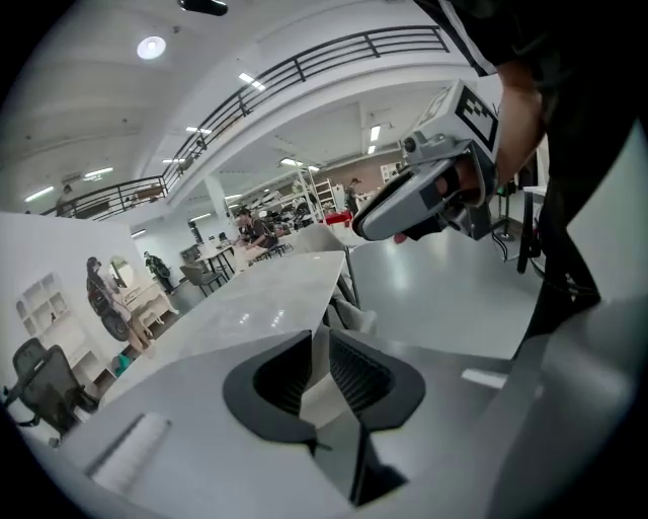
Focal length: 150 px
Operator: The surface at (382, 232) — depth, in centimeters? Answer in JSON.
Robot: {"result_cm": 13.8}
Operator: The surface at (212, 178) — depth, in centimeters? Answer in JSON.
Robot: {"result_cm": 290.6}
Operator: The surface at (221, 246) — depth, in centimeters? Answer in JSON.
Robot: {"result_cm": 236.2}
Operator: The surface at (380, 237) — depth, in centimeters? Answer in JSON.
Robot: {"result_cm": 14.1}
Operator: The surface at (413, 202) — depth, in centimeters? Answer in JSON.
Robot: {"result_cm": 11.5}
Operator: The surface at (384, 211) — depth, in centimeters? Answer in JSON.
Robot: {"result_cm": 12.9}
